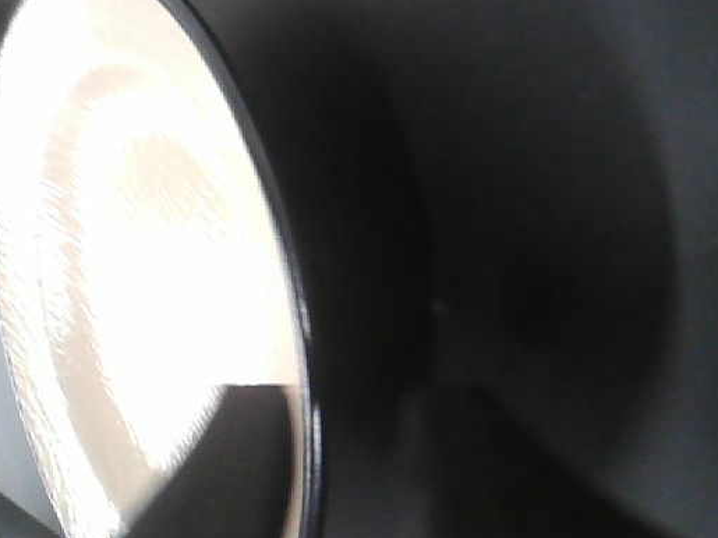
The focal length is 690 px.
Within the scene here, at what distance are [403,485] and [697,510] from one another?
68 mm

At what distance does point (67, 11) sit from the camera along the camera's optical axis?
0.19m

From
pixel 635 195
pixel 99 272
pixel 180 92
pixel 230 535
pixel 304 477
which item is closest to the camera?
pixel 230 535

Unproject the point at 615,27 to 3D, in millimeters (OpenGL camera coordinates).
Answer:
(47, 45, -128)

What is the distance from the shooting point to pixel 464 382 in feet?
0.56

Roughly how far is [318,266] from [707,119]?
0.09 m

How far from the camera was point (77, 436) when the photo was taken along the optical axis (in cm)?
26.3

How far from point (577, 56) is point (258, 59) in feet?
0.34

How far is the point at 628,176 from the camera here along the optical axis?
0.13m

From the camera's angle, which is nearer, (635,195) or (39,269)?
(635,195)

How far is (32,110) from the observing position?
23.5 cm

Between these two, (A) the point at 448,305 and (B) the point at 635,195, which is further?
(A) the point at 448,305

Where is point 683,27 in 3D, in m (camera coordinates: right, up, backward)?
(0.056, 0.041, -0.119)

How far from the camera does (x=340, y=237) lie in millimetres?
181

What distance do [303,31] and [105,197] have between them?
0.09 m

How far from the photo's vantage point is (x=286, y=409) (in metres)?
0.10

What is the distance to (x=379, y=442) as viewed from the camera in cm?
18.0

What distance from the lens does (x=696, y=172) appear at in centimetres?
12.2

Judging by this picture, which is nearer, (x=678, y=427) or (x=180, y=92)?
(x=678, y=427)

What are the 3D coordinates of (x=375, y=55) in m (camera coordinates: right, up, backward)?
(0.004, 0.054, -0.172)

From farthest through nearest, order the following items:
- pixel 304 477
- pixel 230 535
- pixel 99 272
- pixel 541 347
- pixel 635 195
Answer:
1. pixel 99 272
2. pixel 541 347
3. pixel 635 195
4. pixel 304 477
5. pixel 230 535

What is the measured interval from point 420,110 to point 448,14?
22 millimetres

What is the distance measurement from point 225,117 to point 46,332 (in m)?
0.16
